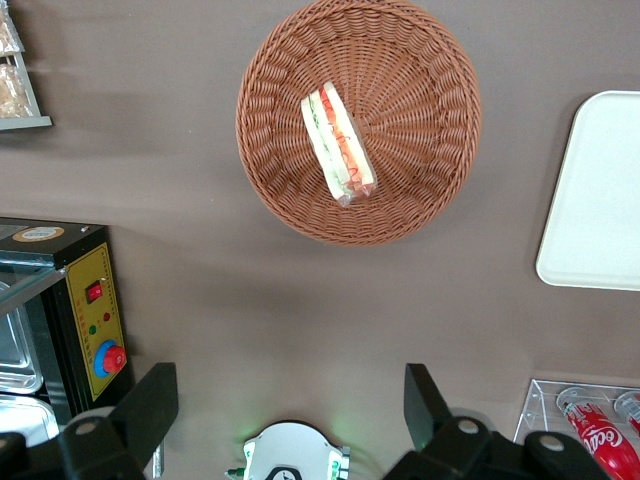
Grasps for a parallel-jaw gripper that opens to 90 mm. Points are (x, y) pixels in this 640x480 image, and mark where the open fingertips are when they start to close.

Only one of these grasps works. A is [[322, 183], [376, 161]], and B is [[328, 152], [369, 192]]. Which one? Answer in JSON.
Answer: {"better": "A", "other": "slips"}

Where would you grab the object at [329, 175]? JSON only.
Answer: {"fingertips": [[314, 162], [363, 136]]}

